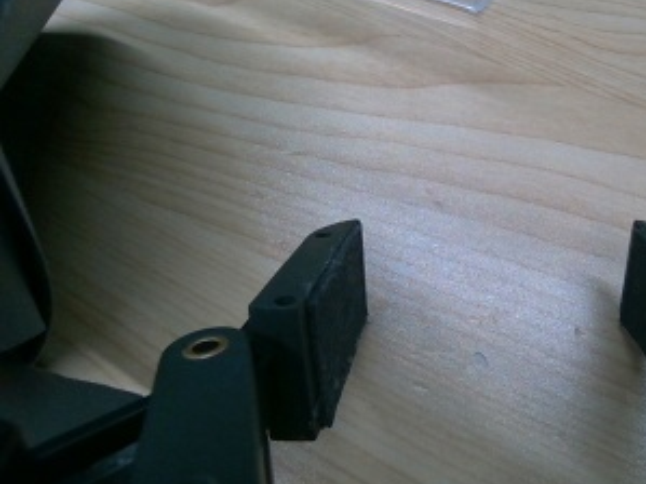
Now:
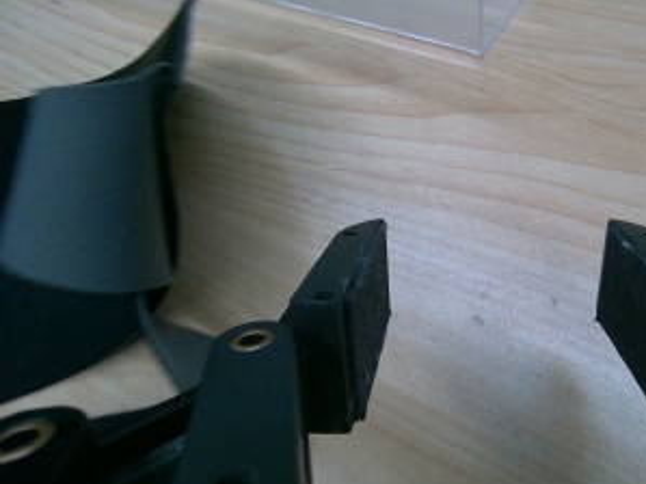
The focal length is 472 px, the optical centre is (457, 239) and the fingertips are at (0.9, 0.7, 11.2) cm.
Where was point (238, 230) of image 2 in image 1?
[168, 233]
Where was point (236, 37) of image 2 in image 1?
out of view
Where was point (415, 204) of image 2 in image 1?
[399, 200]
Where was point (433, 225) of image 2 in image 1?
[420, 228]
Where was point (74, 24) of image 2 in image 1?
out of view
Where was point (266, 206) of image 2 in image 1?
[206, 202]
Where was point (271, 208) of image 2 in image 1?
[212, 204]
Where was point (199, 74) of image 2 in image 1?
[124, 28]
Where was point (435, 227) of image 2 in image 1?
[422, 231]
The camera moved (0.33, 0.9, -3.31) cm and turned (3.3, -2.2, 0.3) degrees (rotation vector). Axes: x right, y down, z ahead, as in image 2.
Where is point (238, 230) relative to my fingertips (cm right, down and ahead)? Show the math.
Match in image 1: (168, 233)
Lens distortion: small
Corrected for the turn = (168, 233) rotated by (-3.3, 2.2, -0.3) degrees = (192, 261)
Shift in x = 192 - 238 = -46 px
Pixels from centre = 192 - 457 = -265 px
Depth = (focal length * move right - pixels from centre * move ahead) / shift = (472 * 0.33 - (-265) * (-3.31)) / (-46) = (155.76 - 877.15) / (-46) = -721.39 / (-46) = 15.7 cm
Right of the camera = (x - centre x) * depth / focal length = (238 - 457) * 15.7 / 472 = -7.3 cm
Down from the camera = (y - centre y) * depth / focal length = (230 - 239) * 15.7 / 472 = -0.3 cm
Offset = (right, down, depth) - fingertips = (-7.3, -0.3, 15.7) - (0.9, 0.7, 11.2) = (-8.2, -1.0, 4.5) cm
If I closed now, would that point be between the fingertips? no
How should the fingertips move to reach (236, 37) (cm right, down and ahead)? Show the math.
Match in image 1: out of view, so can't triangulate
Estimated depth: about 21.0 cm
Right of the camera = (x - centre x) * depth / focal length = (236 - 457) * 21.0 / 472 = -9.8 cm
Down from the camera = (y - centre y) * depth / focal length = (37 - 239) * 21.0 / 472 = -9.0 cm
Offset = (right, down, depth) - fingertips = (-9.8, -9.0, 21.0) - (0.9, 0.7, 11.2) = (-10.7, -9.7, 9.8) cm
If I closed now, would that point be between the fingertips? no
